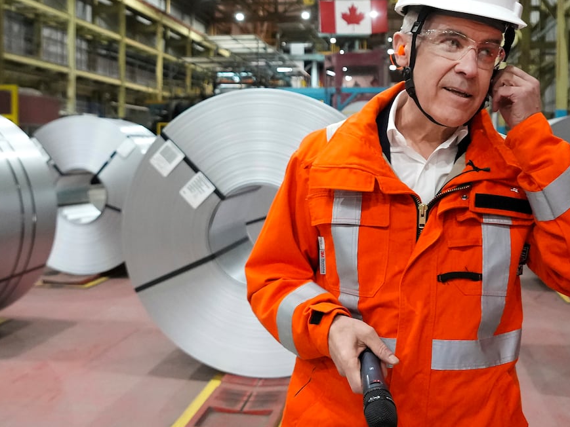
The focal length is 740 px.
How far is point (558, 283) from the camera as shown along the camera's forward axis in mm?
1415

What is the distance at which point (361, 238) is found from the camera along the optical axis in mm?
1337

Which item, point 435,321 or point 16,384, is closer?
point 435,321

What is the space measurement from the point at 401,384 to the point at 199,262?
9.30 feet

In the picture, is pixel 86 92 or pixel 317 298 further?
pixel 86 92

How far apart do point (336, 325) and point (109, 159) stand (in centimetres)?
589

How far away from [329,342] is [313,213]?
26cm

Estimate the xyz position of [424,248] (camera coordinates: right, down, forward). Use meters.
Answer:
(0.24, 0.06, 1.29)

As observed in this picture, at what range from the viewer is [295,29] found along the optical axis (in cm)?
2890

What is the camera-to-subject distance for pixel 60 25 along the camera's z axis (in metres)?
19.2

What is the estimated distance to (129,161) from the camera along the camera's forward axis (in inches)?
267

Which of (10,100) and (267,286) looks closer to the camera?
(267,286)

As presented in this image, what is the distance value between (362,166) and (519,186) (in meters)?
0.30

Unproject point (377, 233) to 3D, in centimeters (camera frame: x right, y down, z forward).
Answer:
(17, 4, 133)

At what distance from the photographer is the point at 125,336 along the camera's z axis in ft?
16.0

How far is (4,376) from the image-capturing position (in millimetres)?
4007

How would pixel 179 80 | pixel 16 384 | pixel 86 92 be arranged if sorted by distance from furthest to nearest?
1. pixel 179 80
2. pixel 86 92
3. pixel 16 384

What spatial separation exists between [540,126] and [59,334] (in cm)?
415

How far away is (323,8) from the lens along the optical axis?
37.2 feet

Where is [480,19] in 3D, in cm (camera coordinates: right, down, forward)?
(37, -37, 142)

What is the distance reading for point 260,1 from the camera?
86.4 feet

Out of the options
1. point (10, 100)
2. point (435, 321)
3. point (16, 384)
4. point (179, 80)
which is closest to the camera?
point (435, 321)

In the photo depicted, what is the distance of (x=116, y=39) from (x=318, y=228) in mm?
21217
